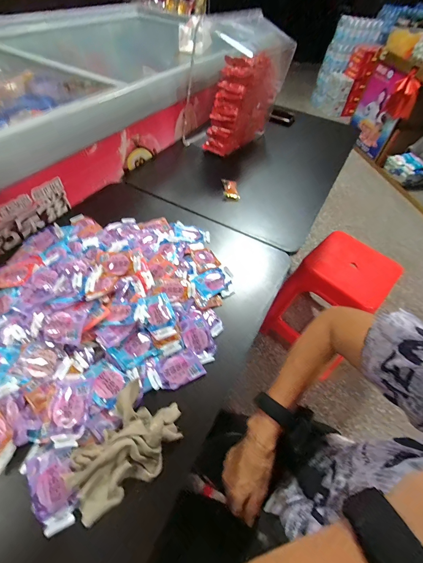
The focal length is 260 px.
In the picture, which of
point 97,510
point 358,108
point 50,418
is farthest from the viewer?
point 358,108

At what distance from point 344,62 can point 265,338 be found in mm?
2268

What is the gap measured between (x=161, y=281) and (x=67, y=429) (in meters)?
0.249

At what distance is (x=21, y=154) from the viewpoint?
460 millimetres

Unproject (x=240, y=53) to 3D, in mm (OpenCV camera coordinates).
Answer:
(67, -522, 596)

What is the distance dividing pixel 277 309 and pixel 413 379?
0.868 metres

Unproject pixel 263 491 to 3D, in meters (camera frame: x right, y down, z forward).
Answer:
(0.075, 0.304, 0.377)

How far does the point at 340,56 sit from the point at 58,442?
289.7 cm

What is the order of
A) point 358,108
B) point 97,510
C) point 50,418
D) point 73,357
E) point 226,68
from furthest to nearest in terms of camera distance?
point 358,108, point 226,68, point 73,357, point 50,418, point 97,510

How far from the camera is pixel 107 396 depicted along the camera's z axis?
34.6cm

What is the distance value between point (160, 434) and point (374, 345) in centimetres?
27.3

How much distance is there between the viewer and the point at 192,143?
794mm

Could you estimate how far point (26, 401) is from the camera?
1.103 feet

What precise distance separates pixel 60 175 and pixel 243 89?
0.471 metres

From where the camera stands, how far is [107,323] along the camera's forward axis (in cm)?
39.3

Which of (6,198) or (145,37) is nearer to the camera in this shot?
(6,198)

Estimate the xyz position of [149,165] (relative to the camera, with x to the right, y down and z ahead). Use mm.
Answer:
(-211, -395, 886)

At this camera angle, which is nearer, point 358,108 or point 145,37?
point 145,37

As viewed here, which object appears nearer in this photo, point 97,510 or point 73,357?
point 97,510

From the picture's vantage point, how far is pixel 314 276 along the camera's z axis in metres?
0.925

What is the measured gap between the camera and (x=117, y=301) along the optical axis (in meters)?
0.425

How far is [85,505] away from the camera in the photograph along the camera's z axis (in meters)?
0.291

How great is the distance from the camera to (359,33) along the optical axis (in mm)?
1823
